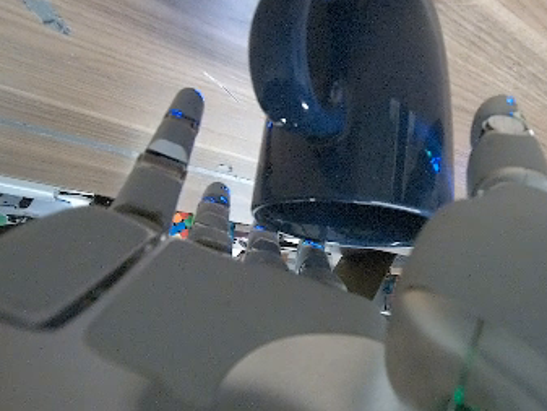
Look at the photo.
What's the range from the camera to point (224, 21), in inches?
8 in.

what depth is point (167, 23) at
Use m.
0.21 m.

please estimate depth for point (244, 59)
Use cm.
23 cm.

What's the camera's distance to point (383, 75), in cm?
12 cm.

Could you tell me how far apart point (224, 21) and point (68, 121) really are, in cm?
24 cm.

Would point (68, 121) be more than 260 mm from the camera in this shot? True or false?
True.

